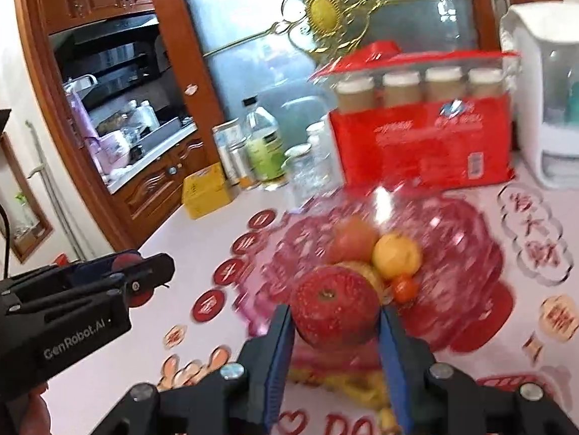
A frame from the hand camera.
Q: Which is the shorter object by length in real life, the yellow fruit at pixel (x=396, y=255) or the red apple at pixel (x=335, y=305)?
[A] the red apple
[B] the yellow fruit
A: [A] the red apple
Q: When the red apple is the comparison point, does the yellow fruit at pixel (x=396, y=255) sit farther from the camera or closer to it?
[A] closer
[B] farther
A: [B] farther
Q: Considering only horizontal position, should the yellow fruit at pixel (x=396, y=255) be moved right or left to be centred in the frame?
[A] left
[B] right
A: [A] left
